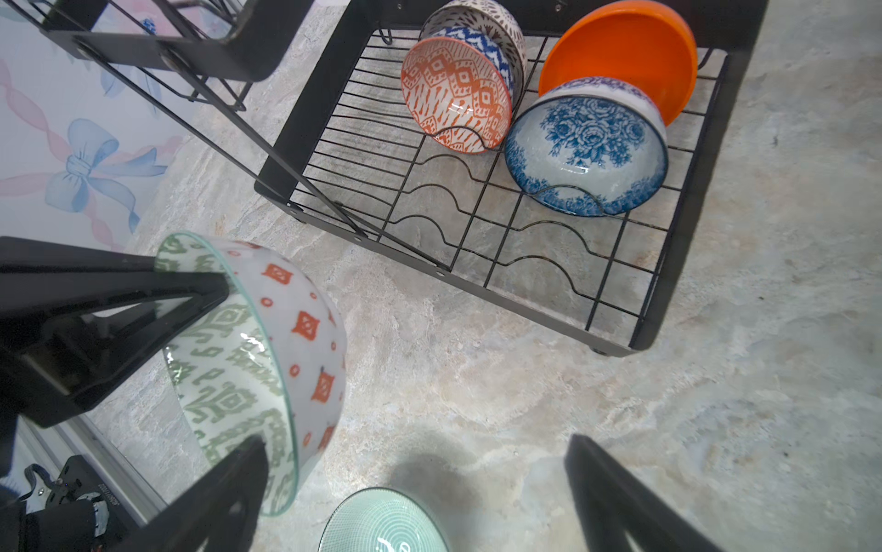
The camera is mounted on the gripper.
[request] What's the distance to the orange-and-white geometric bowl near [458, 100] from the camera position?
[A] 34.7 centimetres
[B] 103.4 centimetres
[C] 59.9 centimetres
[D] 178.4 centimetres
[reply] A
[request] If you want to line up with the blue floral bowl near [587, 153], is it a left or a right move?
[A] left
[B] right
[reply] B
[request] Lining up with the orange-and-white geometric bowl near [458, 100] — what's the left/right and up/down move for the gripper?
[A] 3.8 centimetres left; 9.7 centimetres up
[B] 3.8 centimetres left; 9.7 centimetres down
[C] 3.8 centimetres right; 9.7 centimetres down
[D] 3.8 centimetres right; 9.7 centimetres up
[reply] D
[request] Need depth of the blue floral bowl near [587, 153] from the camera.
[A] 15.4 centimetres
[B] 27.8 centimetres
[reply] B
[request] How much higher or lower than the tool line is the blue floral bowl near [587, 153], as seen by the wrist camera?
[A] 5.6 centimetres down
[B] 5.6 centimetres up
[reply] B
